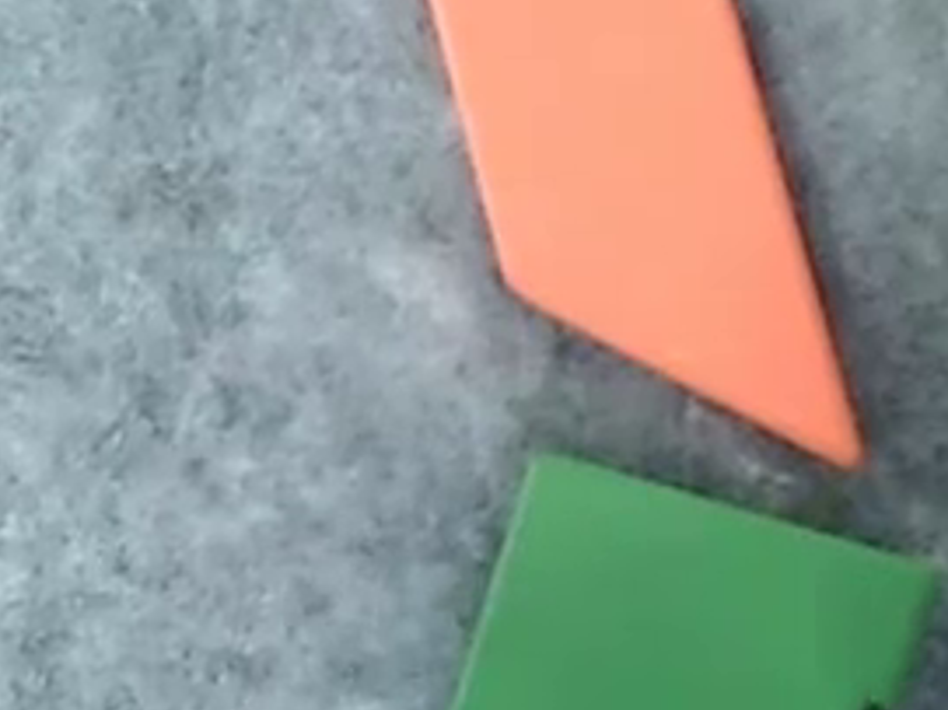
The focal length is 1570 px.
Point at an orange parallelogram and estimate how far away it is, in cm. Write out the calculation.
Location: (582, 1)
Edges: (476, 169), (758, 87)
Span in pixels = sqrt((758 - 476)^2 + (169 - 87)^2) = 294 px
Actual span ≈ 2.5 cm
Depth = focal length * actual span / span in pixels = 1570 * 2.5 / 294 = 13.4 cm
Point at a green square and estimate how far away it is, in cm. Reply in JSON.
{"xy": [683, 655], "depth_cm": 13.4}
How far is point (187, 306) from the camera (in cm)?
15.7
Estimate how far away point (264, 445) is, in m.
0.155
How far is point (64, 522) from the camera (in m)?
0.160
